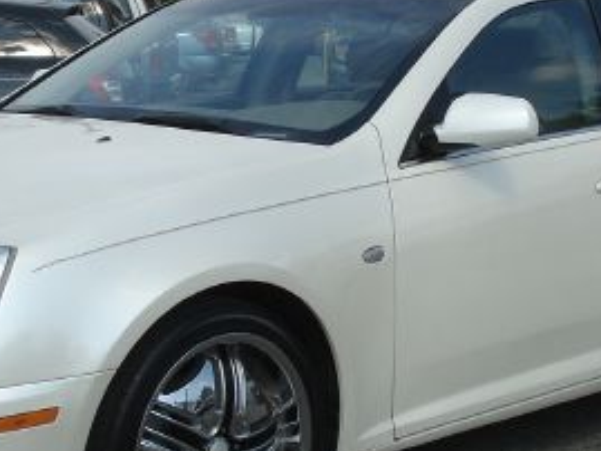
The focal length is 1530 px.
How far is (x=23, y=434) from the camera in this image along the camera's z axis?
10.8 ft

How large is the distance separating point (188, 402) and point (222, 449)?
6.7 inches

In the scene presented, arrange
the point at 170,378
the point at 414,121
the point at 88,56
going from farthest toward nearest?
the point at 88,56 → the point at 414,121 → the point at 170,378

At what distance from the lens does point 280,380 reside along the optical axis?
12.7 feet

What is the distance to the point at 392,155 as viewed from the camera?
13.7 feet

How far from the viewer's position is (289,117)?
14.2 ft

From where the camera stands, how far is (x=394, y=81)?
14.3 feet

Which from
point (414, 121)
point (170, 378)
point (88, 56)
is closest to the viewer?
point (170, 378)

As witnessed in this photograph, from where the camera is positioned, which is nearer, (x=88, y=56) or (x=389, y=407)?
(x=389, y=407)

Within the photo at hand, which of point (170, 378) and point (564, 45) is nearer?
point (170, 378)

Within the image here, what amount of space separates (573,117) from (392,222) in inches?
38.9

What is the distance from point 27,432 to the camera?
130 inches

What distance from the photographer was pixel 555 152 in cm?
463

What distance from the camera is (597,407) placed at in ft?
18.4

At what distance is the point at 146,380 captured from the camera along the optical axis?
3490 mm

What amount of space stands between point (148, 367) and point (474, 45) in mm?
1614

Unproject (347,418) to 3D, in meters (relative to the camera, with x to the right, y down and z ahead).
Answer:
(0.12, 0.50, 4.02)

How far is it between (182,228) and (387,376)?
2.63 feet

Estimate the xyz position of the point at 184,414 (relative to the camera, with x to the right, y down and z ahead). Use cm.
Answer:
(-28, 45, 367)

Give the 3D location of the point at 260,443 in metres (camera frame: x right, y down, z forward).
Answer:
(-0.10, 0.55, 3.86)

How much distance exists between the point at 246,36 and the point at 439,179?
3.05ft

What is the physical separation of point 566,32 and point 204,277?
6.18 feet
